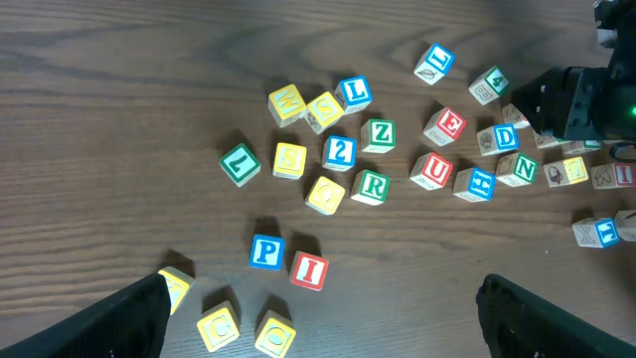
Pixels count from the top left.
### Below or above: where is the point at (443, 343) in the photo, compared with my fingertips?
The point at (443, 343) appears below the fingertips in the photo.

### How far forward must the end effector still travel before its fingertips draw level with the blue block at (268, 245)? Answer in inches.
Approx. 7.1 inches.

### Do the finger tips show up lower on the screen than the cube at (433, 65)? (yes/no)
Yes.

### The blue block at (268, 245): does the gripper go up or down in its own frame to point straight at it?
It's down in the gripper's frame.

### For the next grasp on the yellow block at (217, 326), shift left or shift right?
Easy: left.

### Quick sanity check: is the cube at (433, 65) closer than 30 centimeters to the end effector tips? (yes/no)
No.

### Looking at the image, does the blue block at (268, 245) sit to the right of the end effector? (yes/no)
No.

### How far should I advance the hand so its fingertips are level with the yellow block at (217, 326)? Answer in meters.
That'd be 0.132 meters.

